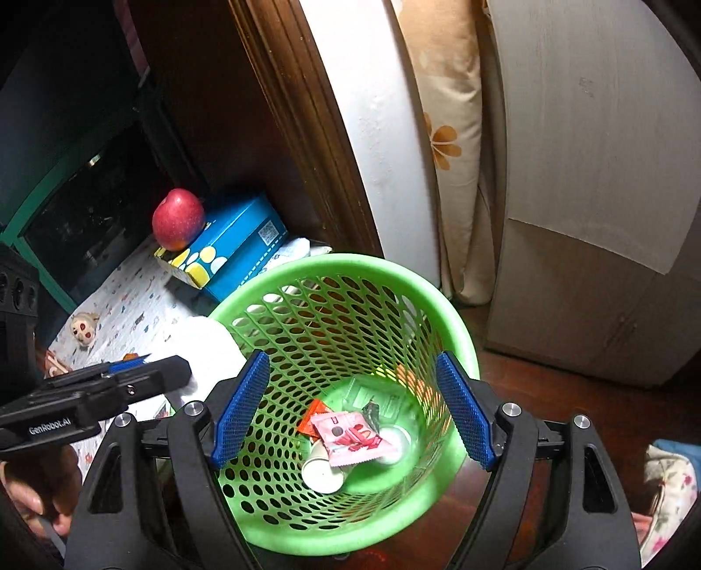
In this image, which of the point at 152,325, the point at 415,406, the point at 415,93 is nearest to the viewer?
the point at 415,406

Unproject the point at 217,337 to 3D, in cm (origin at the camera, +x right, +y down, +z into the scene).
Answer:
(-9.1, 3.7, 16.3)

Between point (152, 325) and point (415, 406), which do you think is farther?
point (152, 325)

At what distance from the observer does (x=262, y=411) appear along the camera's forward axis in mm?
308

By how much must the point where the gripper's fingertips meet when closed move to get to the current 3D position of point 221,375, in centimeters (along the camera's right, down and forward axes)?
(-8.3, 2.1, 1.7)

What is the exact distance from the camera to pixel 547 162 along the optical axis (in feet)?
0.979

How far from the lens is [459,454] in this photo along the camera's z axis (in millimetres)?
126

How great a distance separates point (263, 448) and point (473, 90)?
64.8 centimetres

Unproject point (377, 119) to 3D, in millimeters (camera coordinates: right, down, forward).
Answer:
(43, -282, 402)

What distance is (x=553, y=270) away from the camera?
0.426 m

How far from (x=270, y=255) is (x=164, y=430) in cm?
35.6

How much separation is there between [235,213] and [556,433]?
400 millimetres

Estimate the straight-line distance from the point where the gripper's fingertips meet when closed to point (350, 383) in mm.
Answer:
321

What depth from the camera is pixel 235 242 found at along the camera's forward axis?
0.336 m

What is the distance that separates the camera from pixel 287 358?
34.6 centimetres

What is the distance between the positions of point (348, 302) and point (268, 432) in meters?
0.206

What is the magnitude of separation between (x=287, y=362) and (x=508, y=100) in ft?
1.596

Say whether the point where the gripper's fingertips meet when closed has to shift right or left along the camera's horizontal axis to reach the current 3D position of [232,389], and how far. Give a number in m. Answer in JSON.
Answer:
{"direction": "left", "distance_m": 0.044}

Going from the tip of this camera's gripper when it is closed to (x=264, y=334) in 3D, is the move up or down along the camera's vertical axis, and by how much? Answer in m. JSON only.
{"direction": "down", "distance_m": 0.025}

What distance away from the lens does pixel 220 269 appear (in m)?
0.330

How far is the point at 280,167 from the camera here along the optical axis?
31.2 centimetres

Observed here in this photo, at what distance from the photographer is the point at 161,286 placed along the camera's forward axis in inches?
19.55

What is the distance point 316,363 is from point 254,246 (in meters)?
0.192

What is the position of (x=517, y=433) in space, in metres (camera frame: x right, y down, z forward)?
(0.049, 0.045, 0.060)

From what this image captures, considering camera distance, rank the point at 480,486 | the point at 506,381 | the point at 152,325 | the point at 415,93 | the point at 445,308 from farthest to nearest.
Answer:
the point at 506,381 > the point at 480,486 > the point at 415,93 > the point at 152,325 > the point at 445,308

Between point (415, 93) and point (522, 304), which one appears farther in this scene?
point (522, 304)

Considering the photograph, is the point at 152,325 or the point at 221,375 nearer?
the point at 221,375
